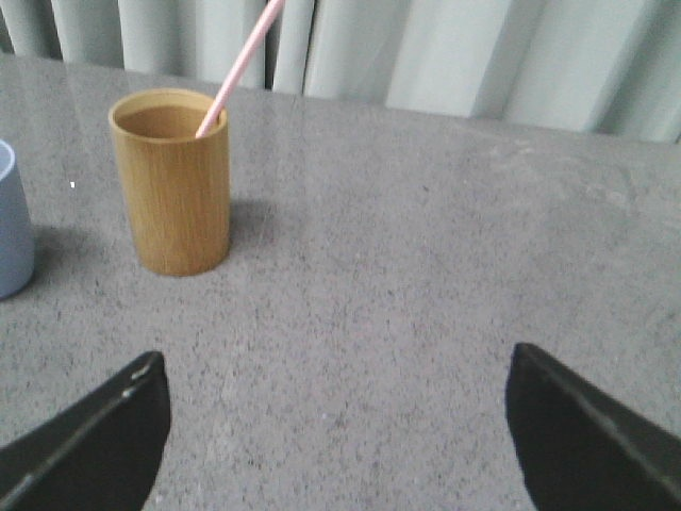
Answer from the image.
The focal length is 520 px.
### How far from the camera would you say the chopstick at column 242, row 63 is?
38.4 centimeters

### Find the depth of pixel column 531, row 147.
68.6 centimeters

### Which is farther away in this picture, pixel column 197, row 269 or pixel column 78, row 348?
pixel column 197, row 269

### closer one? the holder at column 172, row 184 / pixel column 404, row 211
the holder at column 172, row 184

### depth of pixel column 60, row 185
51.1 centimeters

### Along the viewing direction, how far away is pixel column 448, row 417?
36.7 centimeters

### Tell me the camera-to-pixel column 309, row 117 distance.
67.5 centimeters

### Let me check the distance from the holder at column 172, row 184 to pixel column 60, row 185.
20.4 centimeters

